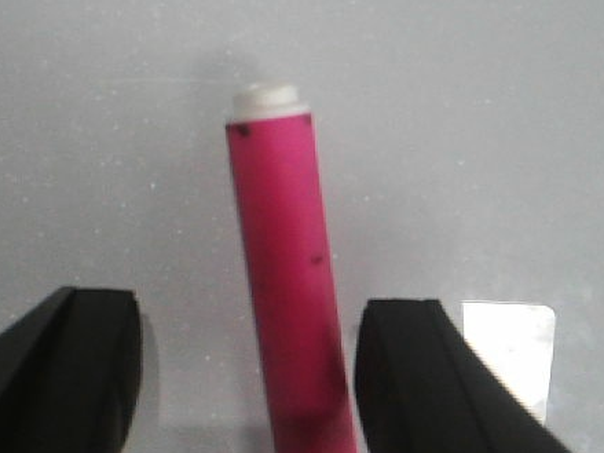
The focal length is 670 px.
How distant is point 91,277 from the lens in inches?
5.06

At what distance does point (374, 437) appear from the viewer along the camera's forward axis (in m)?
0.104

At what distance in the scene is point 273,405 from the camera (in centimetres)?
12.5

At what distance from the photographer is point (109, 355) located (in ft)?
0.312

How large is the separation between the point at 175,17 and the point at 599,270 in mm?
98

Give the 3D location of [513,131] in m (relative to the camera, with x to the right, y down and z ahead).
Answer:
(0.042, -0.019, 0.136)

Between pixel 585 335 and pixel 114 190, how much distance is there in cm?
9.9

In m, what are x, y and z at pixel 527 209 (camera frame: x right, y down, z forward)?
(0.045, -0.003, 0.138)

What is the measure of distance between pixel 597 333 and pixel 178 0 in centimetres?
10.7

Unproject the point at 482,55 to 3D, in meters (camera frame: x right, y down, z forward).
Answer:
(0.035, -0.033, 0.133)

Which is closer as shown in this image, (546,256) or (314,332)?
(314,332)

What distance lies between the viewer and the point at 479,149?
13.5 centimetres

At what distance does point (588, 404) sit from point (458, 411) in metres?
0.072

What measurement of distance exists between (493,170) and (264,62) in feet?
0.164

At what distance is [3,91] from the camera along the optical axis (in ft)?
0.398

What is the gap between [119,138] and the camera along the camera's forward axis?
4.94 inches

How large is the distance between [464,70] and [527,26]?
15 millimetres

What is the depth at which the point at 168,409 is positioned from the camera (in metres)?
0.134

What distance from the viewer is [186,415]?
0.443 feet

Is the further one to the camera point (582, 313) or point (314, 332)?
point (582, 313)

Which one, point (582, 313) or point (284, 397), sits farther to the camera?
point (582, 313)
